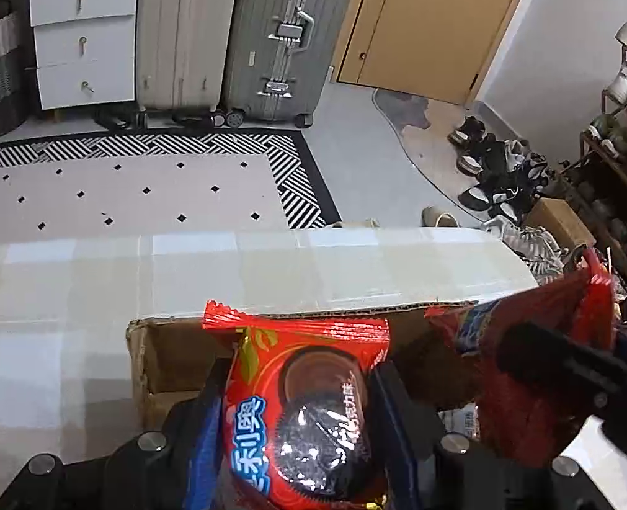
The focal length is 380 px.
Q: Is the point at (552, 242) nearer than 2 metres to the camera or not? True or false?
A: true
Q: Is the point at (535, 22) nearer than 0.9 metres to the camera or not? True or false?
A: false
Q: Is the point at (498, 152) nearer than 1.2 metres to the camera or not? True or false?
A: false
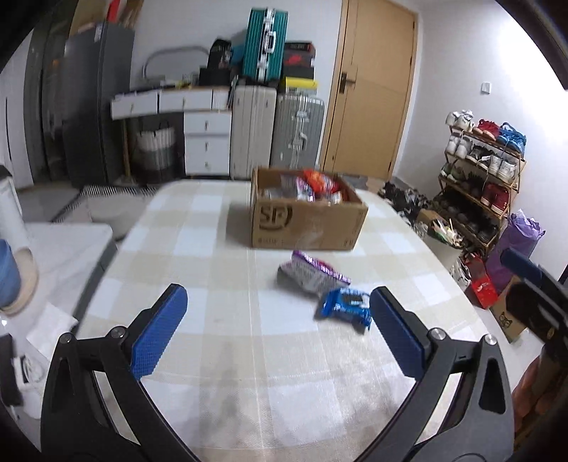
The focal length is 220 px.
Q: Is the point at (284, 345) nearer than 0.4 metres to the camera or not? True or false?
A: true
Q: Is the point at (141, 162) nearer than 1 metre to the camera or not? True or false?
A: false
Q: Is the point at (374, 254) nearer than 0.31 metres to the camera or not? True or false?
A: false
